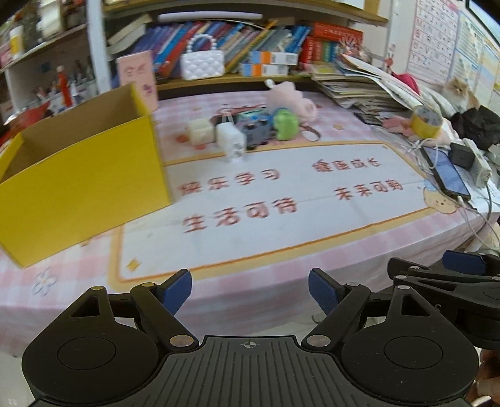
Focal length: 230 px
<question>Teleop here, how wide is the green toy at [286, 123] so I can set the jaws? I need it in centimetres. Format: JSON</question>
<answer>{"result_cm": 4.6}</answer>
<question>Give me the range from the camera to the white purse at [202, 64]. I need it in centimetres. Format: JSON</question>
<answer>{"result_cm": 55.1}</answer>
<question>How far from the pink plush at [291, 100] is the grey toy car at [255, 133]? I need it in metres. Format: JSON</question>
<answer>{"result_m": 0.130}</answer>
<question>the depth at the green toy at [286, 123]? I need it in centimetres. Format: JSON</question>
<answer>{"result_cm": 37.1}</answer>
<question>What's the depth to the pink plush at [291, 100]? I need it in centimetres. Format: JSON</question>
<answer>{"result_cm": 41.0}</answer>
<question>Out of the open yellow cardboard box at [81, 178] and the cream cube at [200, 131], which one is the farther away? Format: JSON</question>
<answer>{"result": "cream cube"}</answer>
